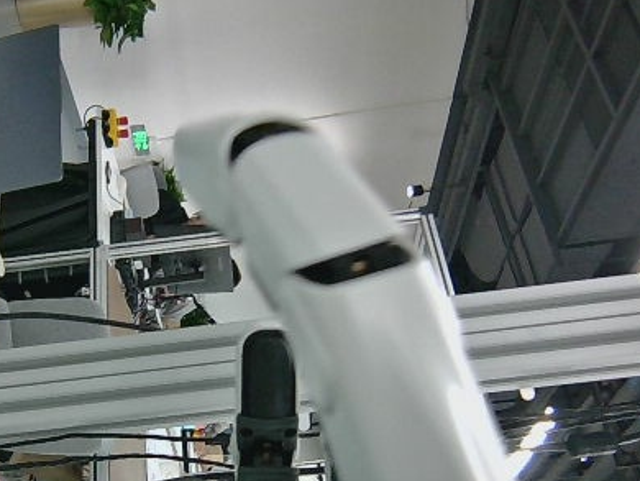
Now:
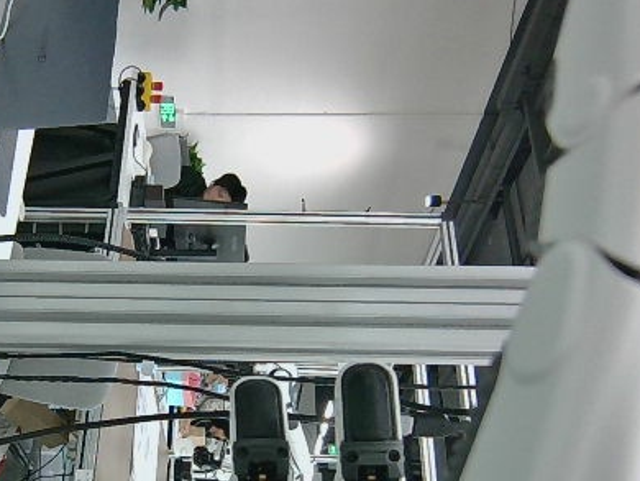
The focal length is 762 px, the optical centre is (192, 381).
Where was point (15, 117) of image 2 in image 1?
out of view
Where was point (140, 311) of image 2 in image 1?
[92, 390]
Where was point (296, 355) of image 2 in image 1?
hidden
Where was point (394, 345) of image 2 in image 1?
hidden
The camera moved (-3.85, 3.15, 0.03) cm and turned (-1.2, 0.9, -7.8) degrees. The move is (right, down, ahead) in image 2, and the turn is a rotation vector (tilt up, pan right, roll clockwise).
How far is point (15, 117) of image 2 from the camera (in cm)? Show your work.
In image 1: out of view, so can't triangulate
Estimated depth ≈ 113.2 cm
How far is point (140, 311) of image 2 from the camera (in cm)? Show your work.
In image 1: (92, 390)
Lens distortion: small
Corrected for the turn = (92, 390) rotated by (1.2, -0.9, 7.8) degrees = (81, 360)
Shift in x = 81 − 140 = -59 px
Pixels from centre = 81 − 192 = -111 px
Depth = (focal length × move right − pixels from centre × move ahead) ÷ shift = (762 × (-3.85) − (-111) × 0.03) ÷ (-59) = (-2933.7 − (-3.33)) ÷ (-59) = -2930.37 ÷ (-59) = 49.7 cm
